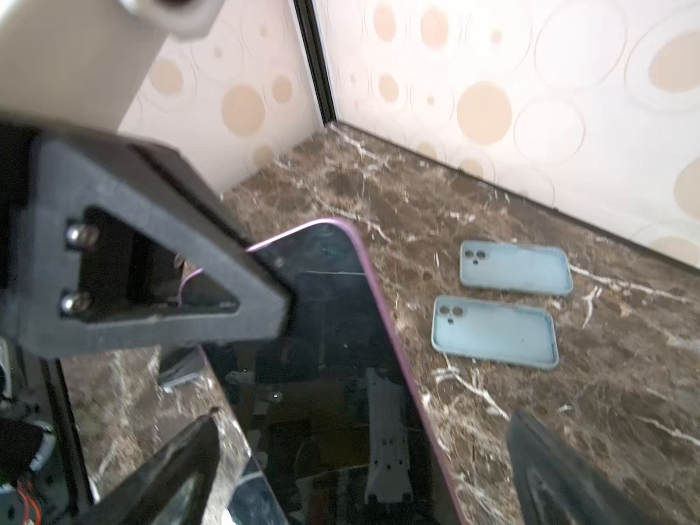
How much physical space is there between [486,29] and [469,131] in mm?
153

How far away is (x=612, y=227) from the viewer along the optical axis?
17.92 inches

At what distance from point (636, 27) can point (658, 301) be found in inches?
12.25

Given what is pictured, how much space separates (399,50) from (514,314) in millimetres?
497

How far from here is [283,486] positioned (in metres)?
0.122

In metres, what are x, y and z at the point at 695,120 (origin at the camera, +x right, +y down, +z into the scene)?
(0.407, -0.156, 0.324)

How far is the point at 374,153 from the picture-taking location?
66.4 centimetres

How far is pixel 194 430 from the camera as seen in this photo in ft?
0.280

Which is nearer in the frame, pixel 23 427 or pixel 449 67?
pixel 23 427

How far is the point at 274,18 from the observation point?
637 millimetres

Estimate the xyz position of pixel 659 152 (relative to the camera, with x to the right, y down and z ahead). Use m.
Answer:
(0.406, -0.136, 0.364)

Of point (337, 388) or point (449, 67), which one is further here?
point (449, 67)

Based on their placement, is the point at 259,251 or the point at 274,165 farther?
the point at 274,165

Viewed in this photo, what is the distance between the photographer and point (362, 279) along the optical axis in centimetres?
9.8

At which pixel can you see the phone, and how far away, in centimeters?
[334, 318], 10.2 centimeters

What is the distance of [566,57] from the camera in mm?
381

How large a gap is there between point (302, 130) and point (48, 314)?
799 mm

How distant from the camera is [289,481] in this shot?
0.121m
